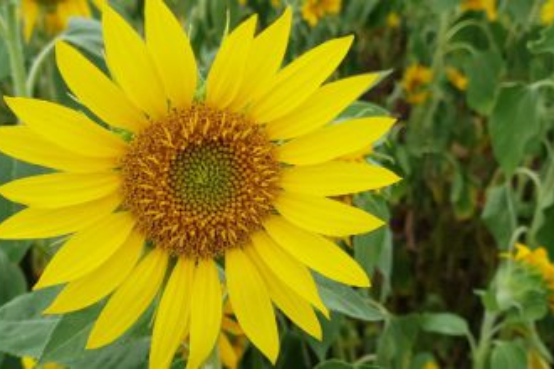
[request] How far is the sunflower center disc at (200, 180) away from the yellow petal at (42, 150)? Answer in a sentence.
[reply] The estimated distance from the yellow petal at (42, 150) to the sunflower center disc at (200, 180) is 8.0 centimeters.
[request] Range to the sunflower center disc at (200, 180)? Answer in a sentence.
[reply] Looking through the camera, the sunflower center disc at (200, 180) is about 73.2 centimeters away.
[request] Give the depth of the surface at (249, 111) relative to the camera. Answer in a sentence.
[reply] From where the picture was taken, the surface at (249, 111) is about 71.2 centimeters away.
